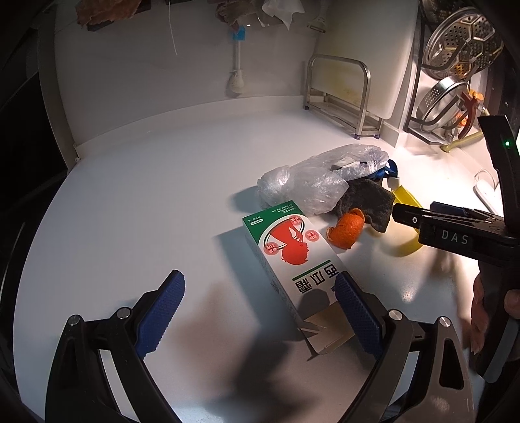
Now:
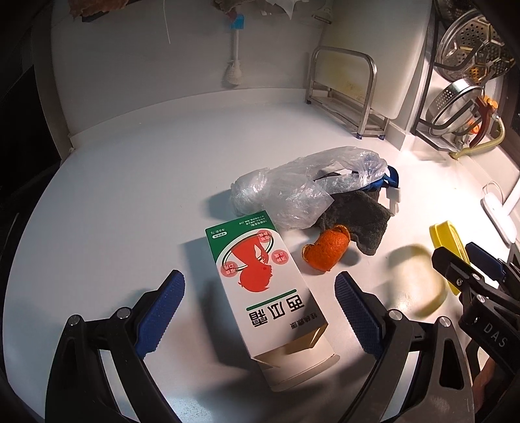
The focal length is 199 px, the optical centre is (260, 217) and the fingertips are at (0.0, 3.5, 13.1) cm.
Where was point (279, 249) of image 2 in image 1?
[310, 230]
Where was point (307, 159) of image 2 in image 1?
[321, 156]
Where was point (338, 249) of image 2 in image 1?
[357, 228]
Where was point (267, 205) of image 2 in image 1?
[292, 196]
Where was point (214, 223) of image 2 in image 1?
[247, 214]
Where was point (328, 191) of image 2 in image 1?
[344, 178]
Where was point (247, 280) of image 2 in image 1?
[288, 256]
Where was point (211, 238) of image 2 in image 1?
[250, 225]
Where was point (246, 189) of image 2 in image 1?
[273, 182]
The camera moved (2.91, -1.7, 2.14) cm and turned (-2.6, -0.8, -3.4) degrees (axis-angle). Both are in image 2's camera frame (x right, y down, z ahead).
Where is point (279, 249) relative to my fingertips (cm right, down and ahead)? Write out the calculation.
In image 1: (310, 230)
Lens distortion: small
Without the rotation = (310, 230) rotated by (2.6, 0.8, 3.4) degrees = (312, 224)
Parallax in x = 312 - 279 = 33 px
Pixels from centre = 312 - 260 = 52 px
Depth = (focal length · move right - pixels from centre · move ahead) / parallax = (199 · 2.91 - 52 · 2.14) / 33 = (579.09 - 111.28) / 33 = 467.81 / 33 = 14.2 cm
Right of the camera = (x - centre x) · depth / focal length = (279 - 260) · 14.2 / 199 = 1.4 cm
Down from the camera = (y - centre y) · depth / focal length = (249 - 217) · 14.2 / 199 = 2.3 cm
From the fingertips = (right, down, depth) - fingertips = (1.4, 2.3, 14.2) - (0.0, 3.5, 13.1) = (1.4, -1.2, 1.1) cm
Between the fingers? maybe
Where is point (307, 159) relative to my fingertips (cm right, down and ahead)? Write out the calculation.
In image 1: (321, 156)
Lens distortion: too large to triangulate
Estimated depth ≈ 17.1 cm
Right of the camera ≈ 4.2 cm
Down from the camera ≈ -5.2 cm
From the fingertips = (right, down, depth) - fingertips = (4.2, -5.2, 17.1) - (0.0, 3.5, 13.1) = (4.2, -8.7, 4.0) cm
Between the fingers? no
